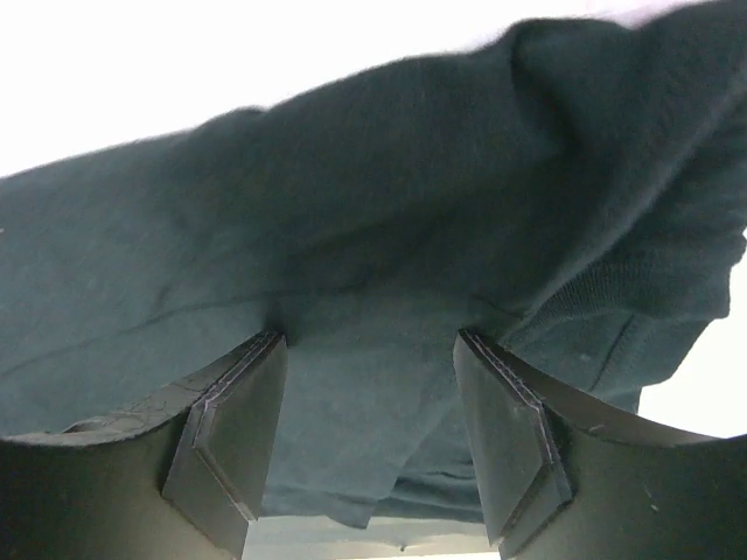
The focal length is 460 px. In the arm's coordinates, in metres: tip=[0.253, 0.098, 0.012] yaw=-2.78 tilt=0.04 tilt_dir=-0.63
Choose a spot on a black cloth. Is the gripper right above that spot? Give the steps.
Black cloth: at (535, 189)
Spot straight below the gripper: (362, 336)
Gap right in the picture ~ 0.042 m
Gap up in the picture ~ 0.057 m
Picture right, in the arm's axes = (cos(yaw), sin(yaw)) = (cos(-2.78), sin(-2.78)) = (-0.935, -0.354)
Picture up, in the arm's axes = (-sin(yaw), cos(yaw)) = (0.354, -0.935)
Move = gap right * picture right + gap up * picture up = 0.042 * (-0.935, -0.354) + 0.057 * (0.354, -0.935) = (-0.019, -0.068) m
Goal = tip + move = (0.253, 0.098) + (-0.019, -0.068) = (0.234, 0.030) m
Length of the move = sqrt((-0.019)**2 + (-0.068)**2) = 0.071 m
Lined up (within 0.02 m)? 0.071 >= 0.02, so no
